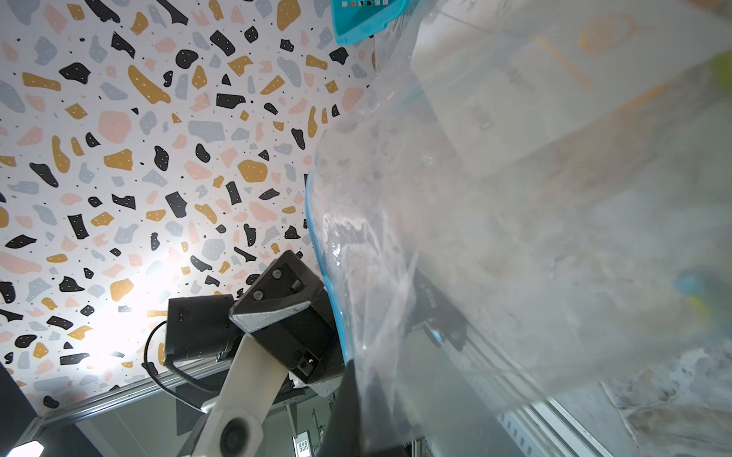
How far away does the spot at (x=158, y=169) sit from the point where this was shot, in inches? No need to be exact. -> 22 inches.
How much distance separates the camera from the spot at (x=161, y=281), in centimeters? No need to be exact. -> 64 centimeters.
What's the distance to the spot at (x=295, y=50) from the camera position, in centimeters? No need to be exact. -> 56 centimeters.
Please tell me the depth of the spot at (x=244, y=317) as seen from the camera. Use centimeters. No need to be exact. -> 19 centimeters.
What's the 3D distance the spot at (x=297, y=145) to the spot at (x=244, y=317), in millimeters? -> 514 millimeters.
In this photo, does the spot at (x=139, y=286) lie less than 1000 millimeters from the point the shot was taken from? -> Yes.
